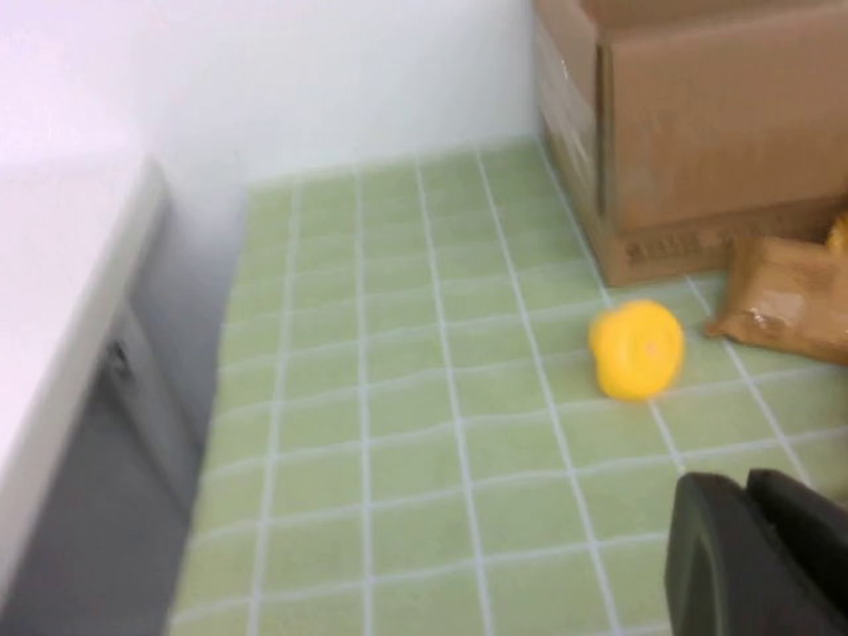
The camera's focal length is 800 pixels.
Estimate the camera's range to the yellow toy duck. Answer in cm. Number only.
37.1

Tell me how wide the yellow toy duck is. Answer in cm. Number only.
4.3

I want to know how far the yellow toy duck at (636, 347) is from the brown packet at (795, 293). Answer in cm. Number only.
8.4

